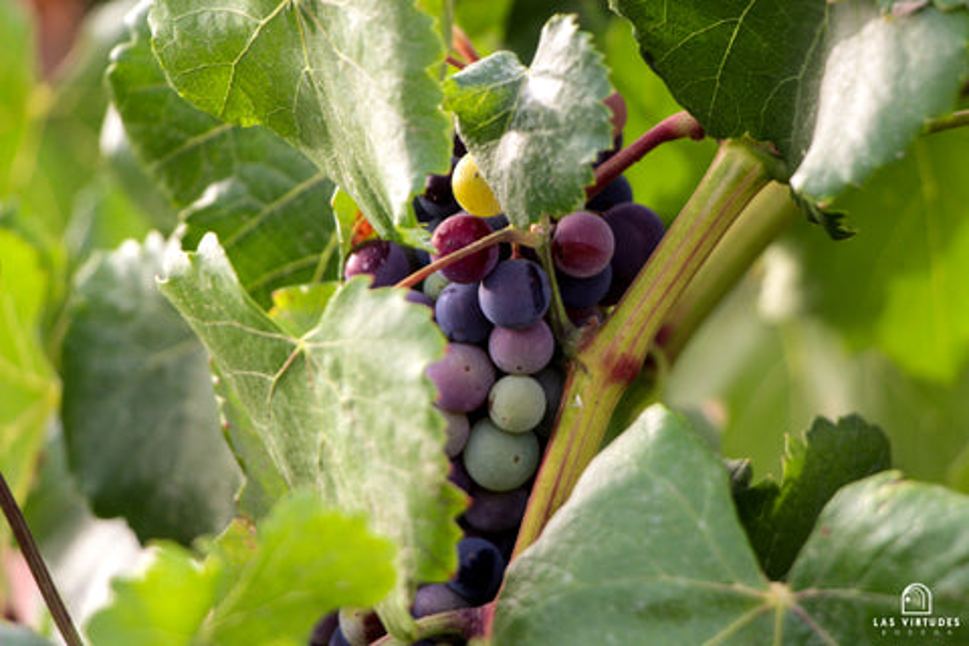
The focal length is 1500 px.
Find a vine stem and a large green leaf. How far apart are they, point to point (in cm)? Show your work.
Vine stem: at (636, 328), depth ≈ 24.5 cm
Large green leaf: at (334, 406), depth ≈ 23.3 cm
Difference across the image ≈ 5.0 cm
Depth difference = 24.5 − 23.3 = 1.2 cm
Straight-line distance = √(difference across the image² + depth difference²) = √(5.0² + 1.2²) = 5.1 cm
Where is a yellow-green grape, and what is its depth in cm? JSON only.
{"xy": [473, 190], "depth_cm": 24.4}
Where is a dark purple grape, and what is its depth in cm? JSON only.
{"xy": [630, 243], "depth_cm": 25.5}
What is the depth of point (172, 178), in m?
0.32
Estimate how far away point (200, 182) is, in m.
0.32
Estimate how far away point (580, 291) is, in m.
0.25
